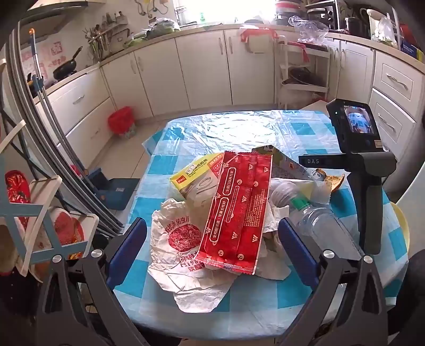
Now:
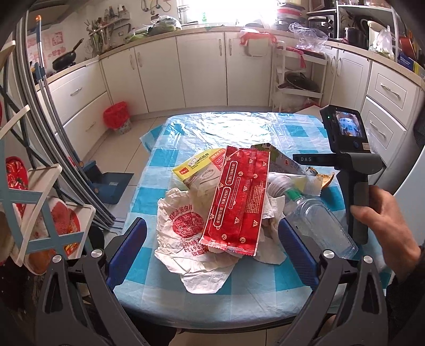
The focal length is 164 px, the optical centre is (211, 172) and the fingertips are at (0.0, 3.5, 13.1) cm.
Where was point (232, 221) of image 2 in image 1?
[229, 236]
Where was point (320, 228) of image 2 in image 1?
[327, 240]
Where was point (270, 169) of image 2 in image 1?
[274, 174]
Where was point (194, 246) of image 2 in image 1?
[191, 261]
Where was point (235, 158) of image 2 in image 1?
[233, 164]
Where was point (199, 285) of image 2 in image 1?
[193, 303]
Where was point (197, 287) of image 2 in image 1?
[191, 305]
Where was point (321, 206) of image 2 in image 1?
[330, 215]
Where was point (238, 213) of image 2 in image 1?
[237, 227]
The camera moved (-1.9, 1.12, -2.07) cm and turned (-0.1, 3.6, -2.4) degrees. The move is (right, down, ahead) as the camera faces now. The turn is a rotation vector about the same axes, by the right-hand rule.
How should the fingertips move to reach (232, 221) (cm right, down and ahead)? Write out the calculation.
In image 1: (229, 236)
Lens distortion: small
With the camera's turn undone = (229, 236) rotated by (0.1, -3.6, 2.4) degrees = (216, 236)
Disparity in x = 216 - 232 = -16 px
Pixels from centre = 216 - 211 = 5 px
Depth = (focal length * move right - pixels from centre * move ahead) / disparity = (164 * (-1.9) - 5 * (-2.07)) / (-16) = (-311.6 - (-10.35)) / (-16) = -301.25 / (-16) = 18.8 cm
Right of the camera ≈ 2.5 cm
Down from the camera ≈ 5.8 cm
From the fingertips = (right, down, depth) - fingertips = (2.5, 5.8, 18.8) - (0.0, 3.5, 13.1) = (2.5, 2.3, 5.7) cm
Between the fingers? no
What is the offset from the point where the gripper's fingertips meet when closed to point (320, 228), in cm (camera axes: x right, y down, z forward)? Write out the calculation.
In image 1: (327, 240)
Lens distortion: too large to triangulate
Depth ≈ 15.6 cm
Right of the camera ≈ 13.0 cm
Down from the camera ≈ 6.6 cm
From the fingertips = (right, down, depth) - fingertips = (13.0, 6.6, 15.6) - (0.0, 3.5, 13.1) = (13.0, 3.1, 2.5) cm
Between the fingers? no
